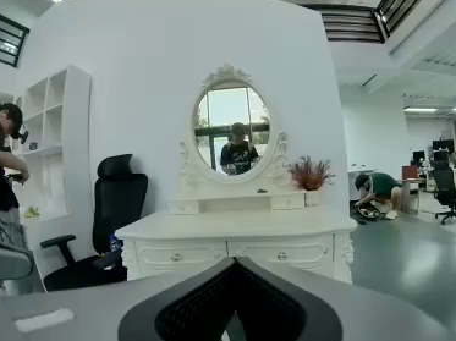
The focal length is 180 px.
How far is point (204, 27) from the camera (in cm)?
107.6
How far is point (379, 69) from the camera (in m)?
2.400
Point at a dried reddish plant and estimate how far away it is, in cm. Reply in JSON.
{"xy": [309, 174], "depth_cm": 95.2}
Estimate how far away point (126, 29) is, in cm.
118.9
